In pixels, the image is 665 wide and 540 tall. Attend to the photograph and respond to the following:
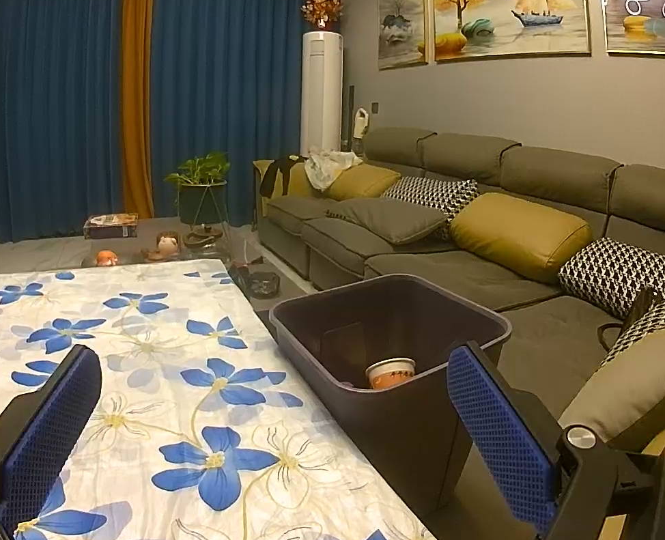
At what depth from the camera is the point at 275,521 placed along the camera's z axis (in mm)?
279

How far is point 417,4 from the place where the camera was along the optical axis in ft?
8.486

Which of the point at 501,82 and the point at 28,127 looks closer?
the point at 501,82

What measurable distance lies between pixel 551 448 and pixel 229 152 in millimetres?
3651

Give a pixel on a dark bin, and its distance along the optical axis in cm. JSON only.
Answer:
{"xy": [412, 423], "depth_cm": 41.0}

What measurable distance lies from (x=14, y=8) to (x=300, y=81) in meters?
2.629

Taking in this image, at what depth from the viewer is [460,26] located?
2313 millimetres

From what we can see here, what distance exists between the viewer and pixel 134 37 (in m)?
2.740

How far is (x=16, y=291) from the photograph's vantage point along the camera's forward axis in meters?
0.579

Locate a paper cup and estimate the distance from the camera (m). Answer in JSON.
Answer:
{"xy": [390, 373], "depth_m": 0.568}

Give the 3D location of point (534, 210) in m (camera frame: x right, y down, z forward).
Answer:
(0.899, -0.240, 1.698)

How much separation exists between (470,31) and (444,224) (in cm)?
131.1

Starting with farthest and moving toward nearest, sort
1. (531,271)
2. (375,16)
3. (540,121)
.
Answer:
(375,16), (540,121), (531,271)

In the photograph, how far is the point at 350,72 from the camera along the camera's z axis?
11.578 ft

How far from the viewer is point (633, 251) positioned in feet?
4.109

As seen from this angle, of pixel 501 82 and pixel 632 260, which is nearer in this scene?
pixel 632 260

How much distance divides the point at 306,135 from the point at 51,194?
2221 mm

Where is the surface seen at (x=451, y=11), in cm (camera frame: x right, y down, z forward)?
(84.7, -166.0, 232.8)

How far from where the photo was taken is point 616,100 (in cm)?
155.4
